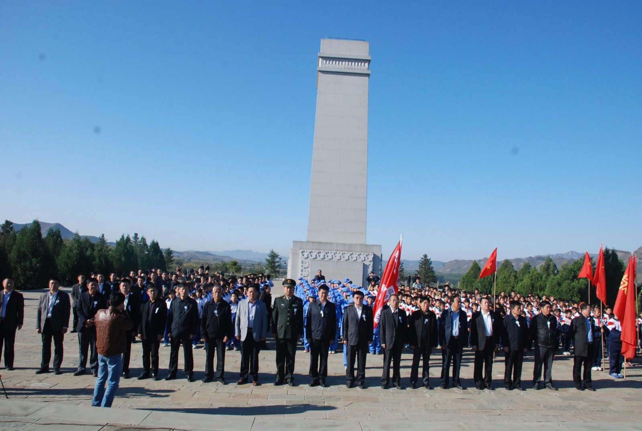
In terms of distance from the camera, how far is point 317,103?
21812 mm

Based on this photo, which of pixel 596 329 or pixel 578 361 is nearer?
pixel 578 361

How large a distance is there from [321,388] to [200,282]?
8.77 m

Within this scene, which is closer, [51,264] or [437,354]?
[437,354]

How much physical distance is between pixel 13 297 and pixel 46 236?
22.5 meters

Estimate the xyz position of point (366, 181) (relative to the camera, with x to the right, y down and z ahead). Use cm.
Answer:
(213, -158, 2119)

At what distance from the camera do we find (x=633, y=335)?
8164 mm

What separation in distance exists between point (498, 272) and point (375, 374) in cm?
2922

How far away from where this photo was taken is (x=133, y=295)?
310 inches

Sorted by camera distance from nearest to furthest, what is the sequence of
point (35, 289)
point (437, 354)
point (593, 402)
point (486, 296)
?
point (593, 402), point (486, 296), point (437, 354), point (35, 289)

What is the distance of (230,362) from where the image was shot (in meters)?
8.89

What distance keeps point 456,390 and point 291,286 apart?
3153 millimetres

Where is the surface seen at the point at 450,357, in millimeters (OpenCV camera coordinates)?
(2157, 2361, 7535)

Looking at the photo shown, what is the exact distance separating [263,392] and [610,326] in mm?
8014

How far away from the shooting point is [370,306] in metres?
8.13

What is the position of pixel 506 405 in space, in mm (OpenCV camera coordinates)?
(2704, 2759, 6605)

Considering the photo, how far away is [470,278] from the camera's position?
3472cm

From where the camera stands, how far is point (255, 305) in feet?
24.1

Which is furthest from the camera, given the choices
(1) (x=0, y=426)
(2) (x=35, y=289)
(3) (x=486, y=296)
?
(2) (x=35, y=289)

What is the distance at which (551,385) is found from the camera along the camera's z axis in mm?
7781

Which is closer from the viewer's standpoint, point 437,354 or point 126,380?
point 126,380

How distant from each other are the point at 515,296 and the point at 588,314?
890cm

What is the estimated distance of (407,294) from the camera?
40.9 ft
